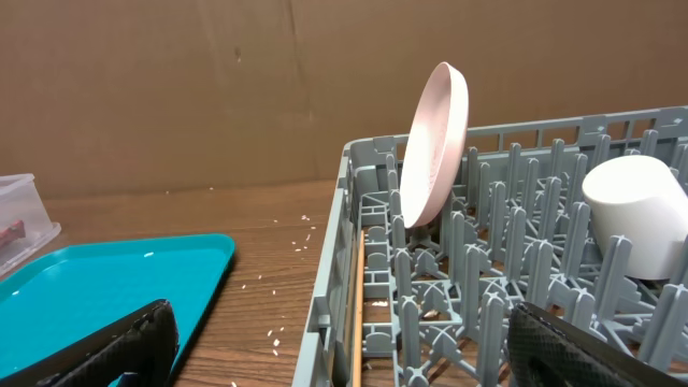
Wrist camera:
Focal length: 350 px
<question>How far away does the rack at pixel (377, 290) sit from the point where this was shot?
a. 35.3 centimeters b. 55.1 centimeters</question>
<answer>a.</answer>
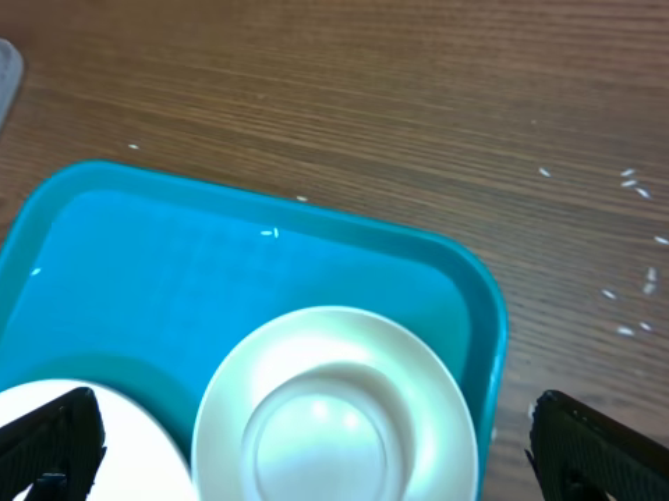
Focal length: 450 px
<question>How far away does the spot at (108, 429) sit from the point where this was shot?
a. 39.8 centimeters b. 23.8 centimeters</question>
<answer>b.</answer>
